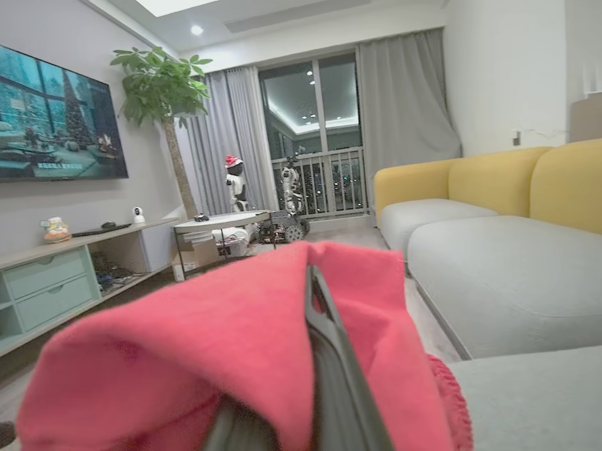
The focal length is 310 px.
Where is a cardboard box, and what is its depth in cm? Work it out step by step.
Pixel: (200, 254)
Edges: (173, 263), (218, 258)
Apparent span = √((218 − 173)² + (263 − 258)²) = 45 px
Actual span ≈ 35.2 cm
Distance from the camera = focal length × actual span / apparent span = 310 × 35.2 / 45 = 242.5 cm
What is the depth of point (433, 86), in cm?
330.4
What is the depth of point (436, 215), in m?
1.82
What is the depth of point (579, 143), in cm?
128.9
